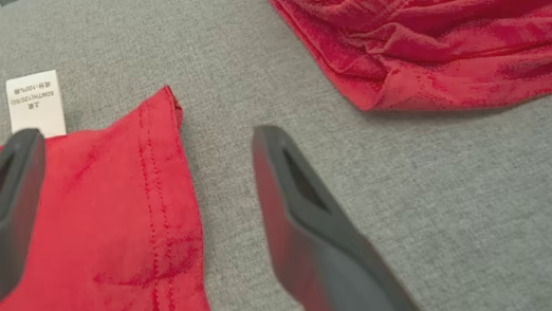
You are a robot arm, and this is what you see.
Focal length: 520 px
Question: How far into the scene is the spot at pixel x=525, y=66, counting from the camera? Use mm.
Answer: 218

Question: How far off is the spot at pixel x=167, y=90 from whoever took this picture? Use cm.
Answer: 22.6

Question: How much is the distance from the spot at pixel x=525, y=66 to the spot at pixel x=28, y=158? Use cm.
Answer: 18.8

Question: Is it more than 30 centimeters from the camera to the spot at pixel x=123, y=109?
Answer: no

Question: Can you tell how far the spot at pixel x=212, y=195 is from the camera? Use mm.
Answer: 208

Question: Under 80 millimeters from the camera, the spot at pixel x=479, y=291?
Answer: no

